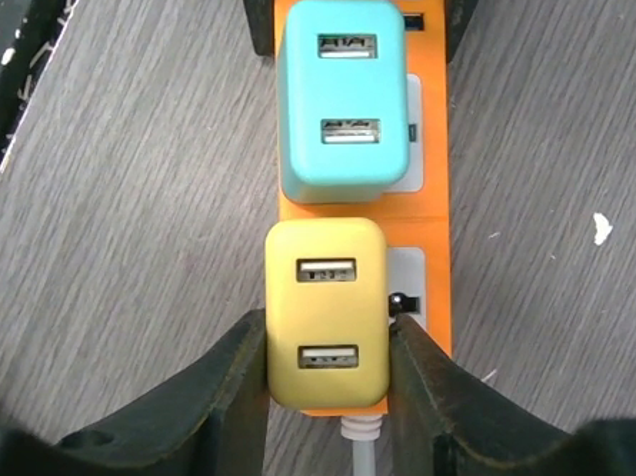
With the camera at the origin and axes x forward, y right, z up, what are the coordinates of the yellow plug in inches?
5.1, -0.1, 0.0
